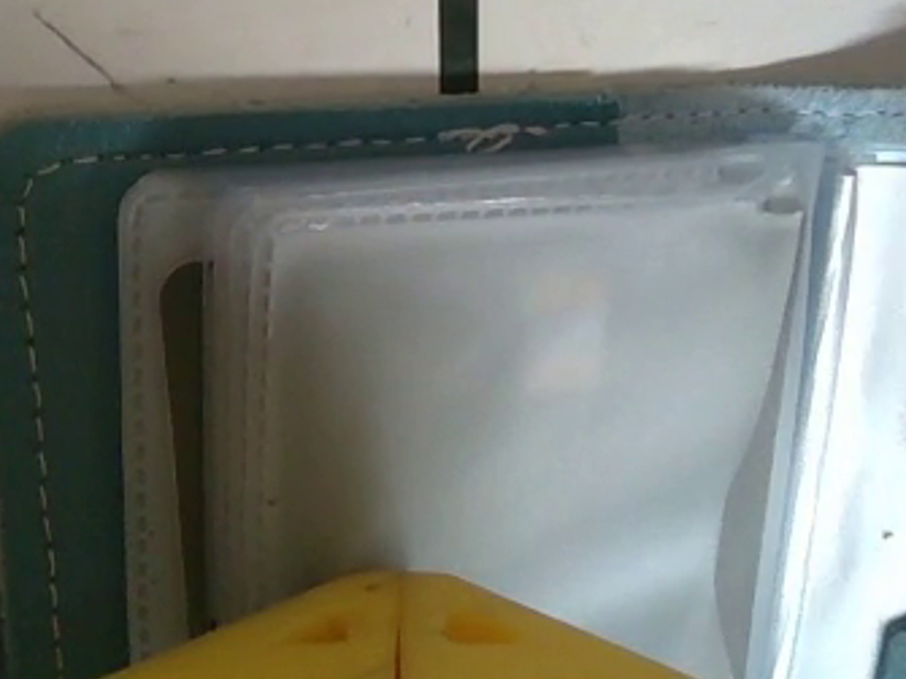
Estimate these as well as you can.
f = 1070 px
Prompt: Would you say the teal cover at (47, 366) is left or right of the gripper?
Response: Confirmed: left.

